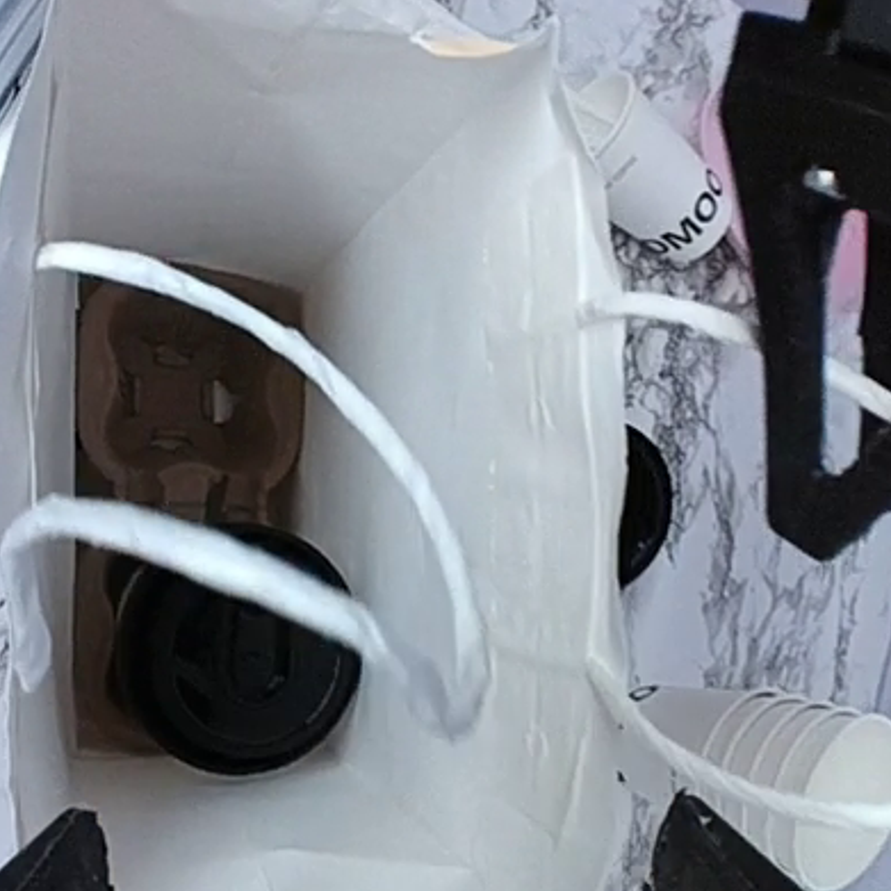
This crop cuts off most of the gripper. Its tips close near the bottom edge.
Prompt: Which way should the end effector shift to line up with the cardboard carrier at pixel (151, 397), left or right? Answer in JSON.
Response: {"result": "left"}

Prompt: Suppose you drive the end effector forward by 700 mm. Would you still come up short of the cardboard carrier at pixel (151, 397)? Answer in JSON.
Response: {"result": false}

